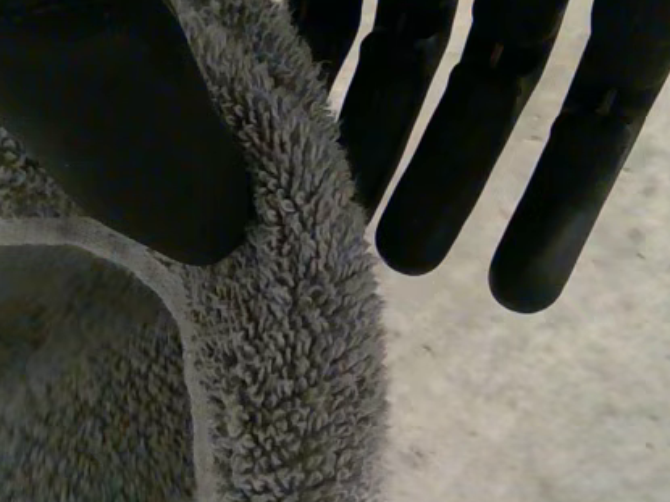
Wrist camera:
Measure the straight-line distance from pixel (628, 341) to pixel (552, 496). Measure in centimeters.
17.6 centimeters
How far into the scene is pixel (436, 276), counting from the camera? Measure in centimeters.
71.4 centimeters
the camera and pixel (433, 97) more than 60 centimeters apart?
Yes
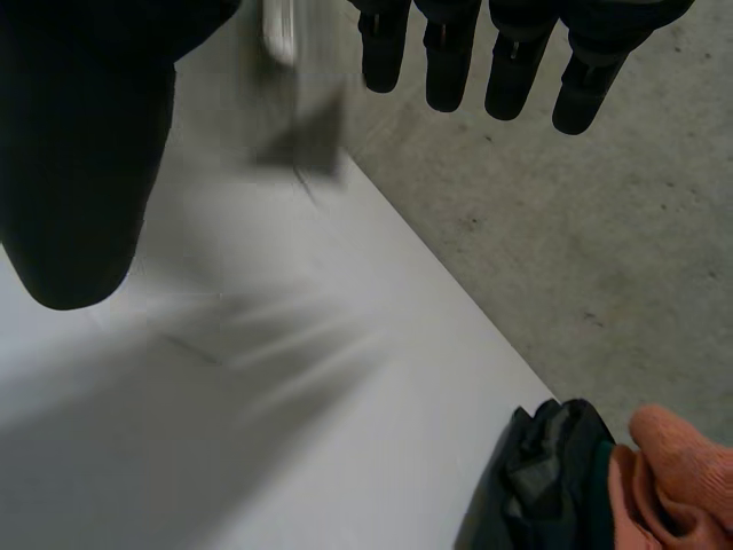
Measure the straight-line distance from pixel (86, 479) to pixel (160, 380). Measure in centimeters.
4.9 centimeters
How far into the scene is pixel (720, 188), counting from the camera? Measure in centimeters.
53.3 centimeters
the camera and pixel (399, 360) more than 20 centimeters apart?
Yes
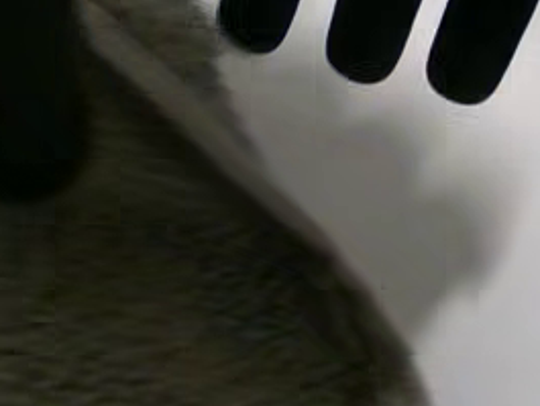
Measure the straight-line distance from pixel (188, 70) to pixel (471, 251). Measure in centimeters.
7.5 centimeters
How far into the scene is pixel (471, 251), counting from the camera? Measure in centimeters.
18.0 centimeters
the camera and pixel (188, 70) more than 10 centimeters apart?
Yes
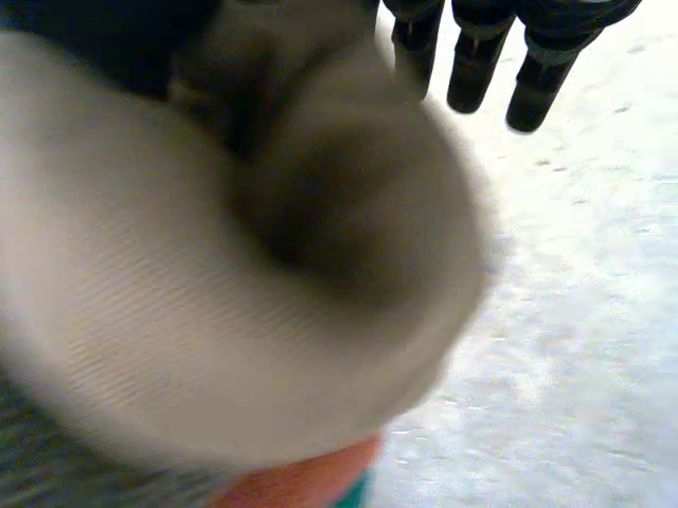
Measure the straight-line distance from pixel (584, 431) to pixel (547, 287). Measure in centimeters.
17.9 centimeters
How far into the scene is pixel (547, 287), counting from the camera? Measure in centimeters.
50.1 centimeters
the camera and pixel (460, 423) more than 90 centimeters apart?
No
